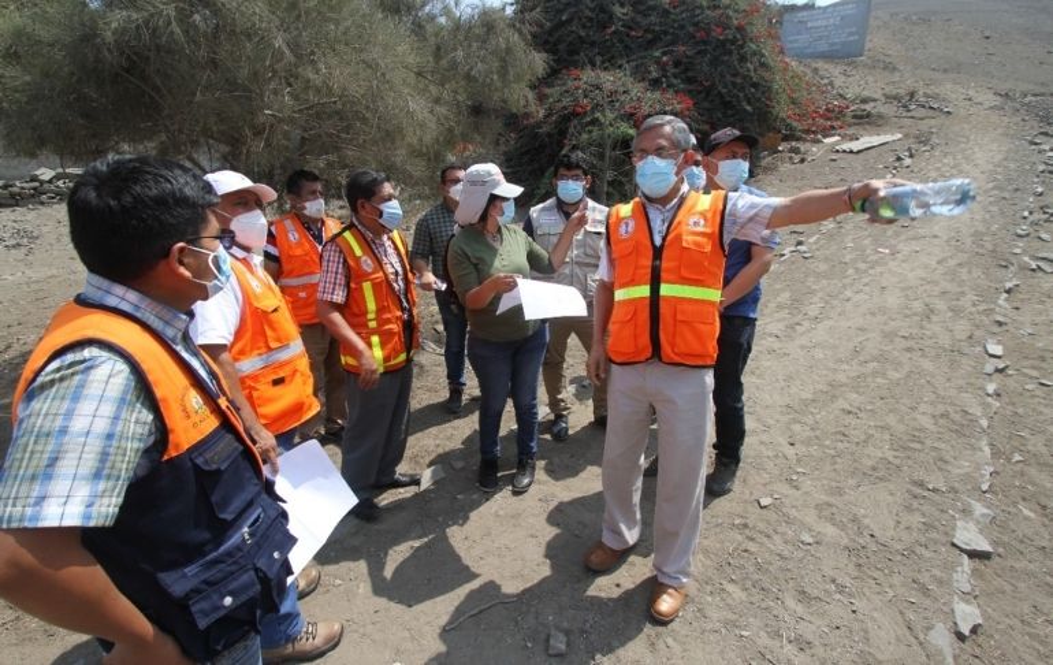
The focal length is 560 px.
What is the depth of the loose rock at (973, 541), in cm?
302.3
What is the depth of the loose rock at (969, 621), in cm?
259.0
